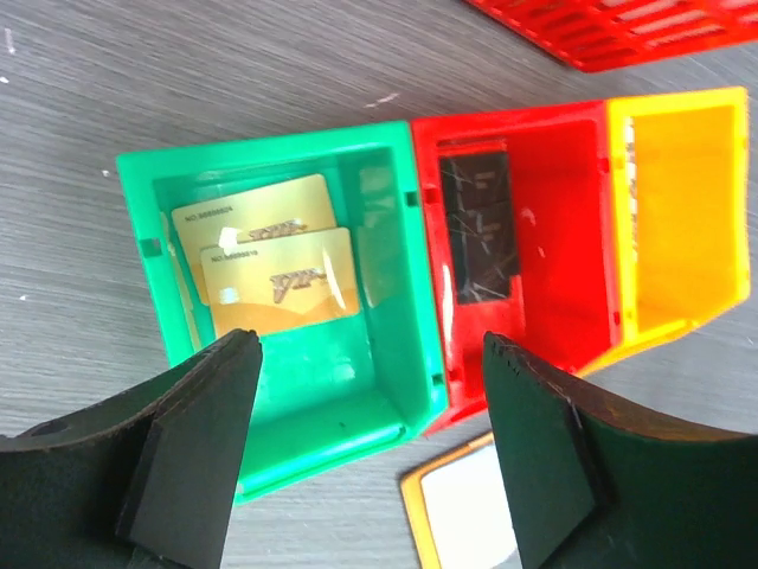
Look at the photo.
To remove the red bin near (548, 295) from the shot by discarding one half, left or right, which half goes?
right
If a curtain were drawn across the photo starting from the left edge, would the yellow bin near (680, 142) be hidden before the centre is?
no
